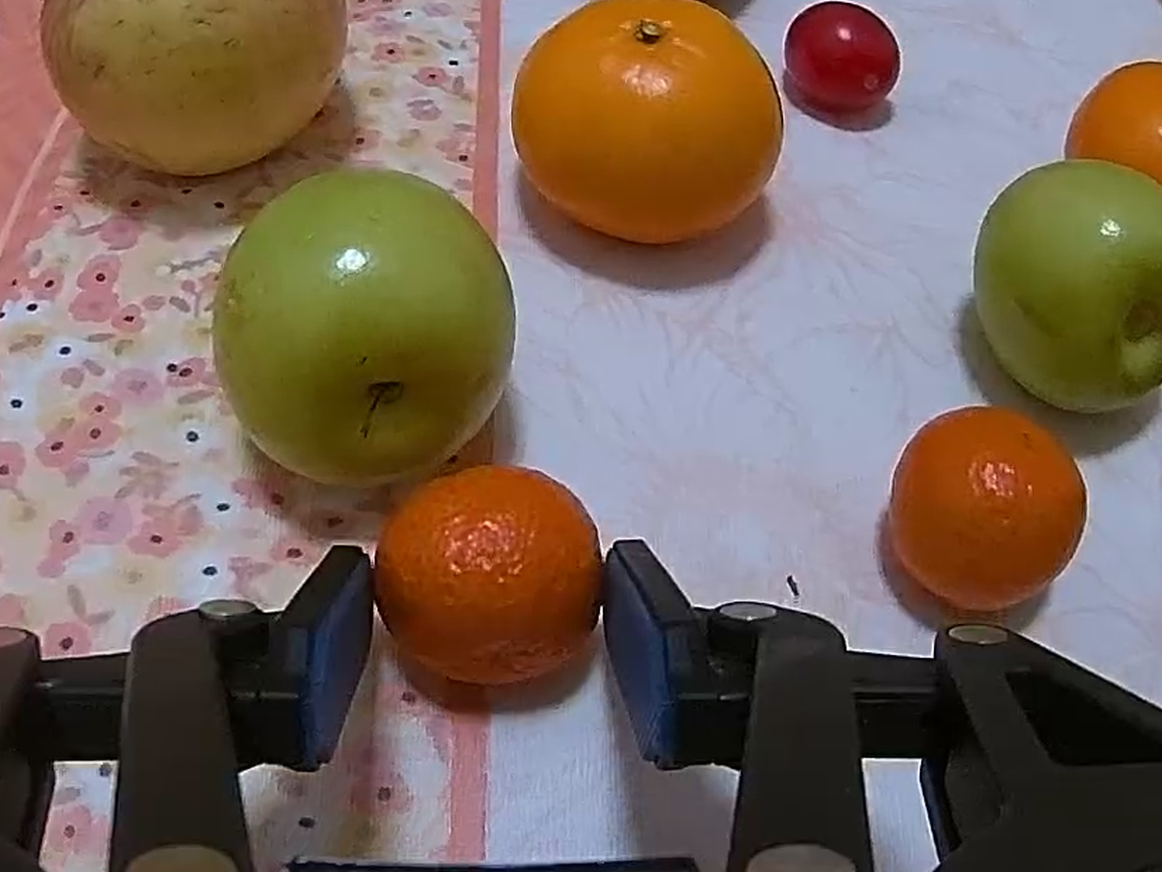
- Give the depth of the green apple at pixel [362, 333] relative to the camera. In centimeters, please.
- That's 16.4cm.
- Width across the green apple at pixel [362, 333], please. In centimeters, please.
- My estimate is 5.0cm.
